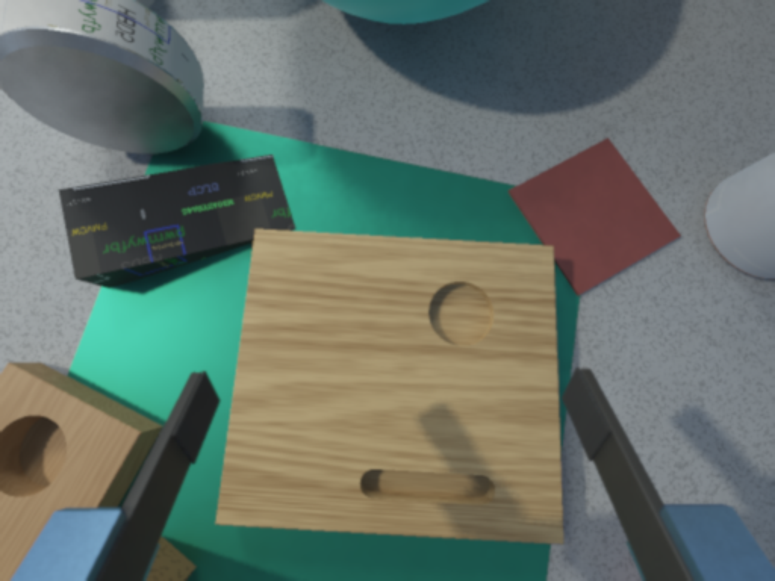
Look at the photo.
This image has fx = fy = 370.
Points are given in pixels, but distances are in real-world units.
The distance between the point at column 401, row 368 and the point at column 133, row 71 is 182mm.
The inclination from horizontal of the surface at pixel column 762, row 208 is 90°.
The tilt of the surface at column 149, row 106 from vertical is 0°.
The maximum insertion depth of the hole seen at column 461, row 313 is 7mm.
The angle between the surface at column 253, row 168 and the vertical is 78°.
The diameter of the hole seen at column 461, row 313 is 34mm.
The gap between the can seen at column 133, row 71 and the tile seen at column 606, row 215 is 178mm.
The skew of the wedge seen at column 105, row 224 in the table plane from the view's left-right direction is 19°.
